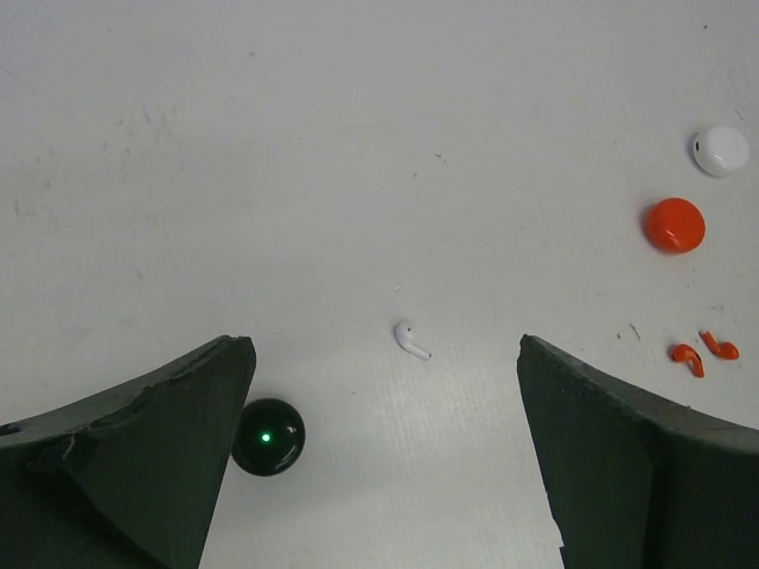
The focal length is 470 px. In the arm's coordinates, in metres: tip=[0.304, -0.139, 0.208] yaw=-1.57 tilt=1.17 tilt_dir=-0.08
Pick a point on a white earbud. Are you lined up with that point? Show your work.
White earbud: pixel (404, 334)
Going straight down, the gripper lands at: (333, 389)
Gap right in the picture ≈ 0.050 m
Gap up in the picture ≈ 0.040 m
Picture right, in the arm's axes = (cos(yaw), sin(yaw)) = (cos(-1.57), sin(-1.57)) = (0.001, -1.000)
Picture up, in the arm's axes = (-sin(yaw), cos(yaw)) = (1.000, 0.001)
Move = gap right × picture right + gap up × picture up = 0.050 × (0.001, -1.000) + 0.040 × (1.000, 0.001) = (0.040, -0.050) m
Goal = tip + move = (0.304, -0.139) + (0.040, -0.050) = (0.344, -0.189) m
Distance to move = √(0.040² + (-0.050)²) = 0.064 m
Lined up (within 0.02 m)? 0.064 ≥ 0.02, so no
